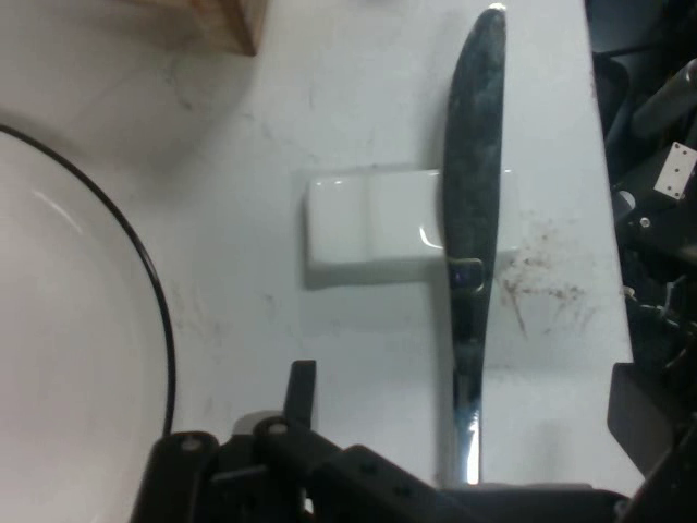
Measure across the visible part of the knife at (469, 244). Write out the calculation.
Real size ≈ 1.6 cm
Edges: (445, 244), (496, 246)
Size in pixels = √((496 − 445)² + (246 − 244)²) = 51 px
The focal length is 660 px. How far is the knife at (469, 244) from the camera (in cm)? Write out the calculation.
Distance from the camera = focal length × real size / size in pixels = 660 × 1.6 / 51 = 20.7 cm
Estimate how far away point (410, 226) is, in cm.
21.8
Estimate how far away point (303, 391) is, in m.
0.153
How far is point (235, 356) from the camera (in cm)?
22.8
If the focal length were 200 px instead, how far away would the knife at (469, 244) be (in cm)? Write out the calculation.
Distance from the camera = focal length × real size / size in pixels = 200 × 1.6 / 51 = 6.3 cm
